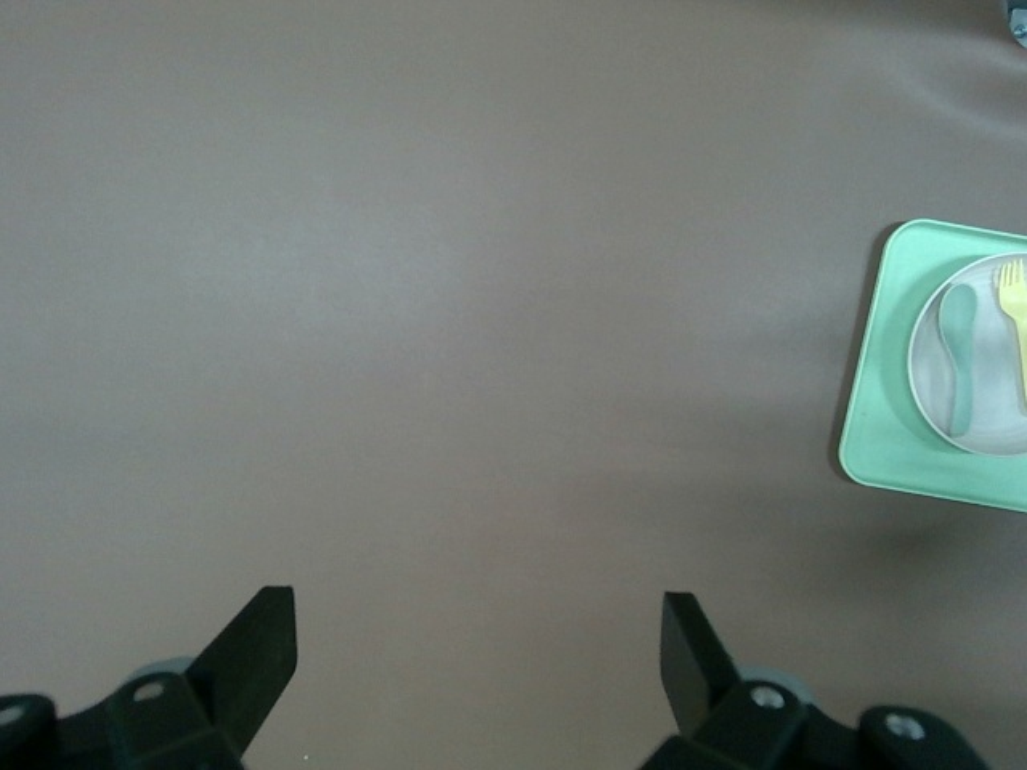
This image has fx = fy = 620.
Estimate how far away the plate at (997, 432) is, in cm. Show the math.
Physical span ≈ 17.9 cm
Edge pixels: (967, 267), (967, 449)
Span in the image = 449 − 267 = 182 px
Depth = focal length × physical span ÷ span in the image = 620 × 17.9 ÷ 182 = 61.0 cm
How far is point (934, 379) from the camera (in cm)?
60.9
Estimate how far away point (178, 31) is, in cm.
59.7
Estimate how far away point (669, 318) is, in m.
0.62
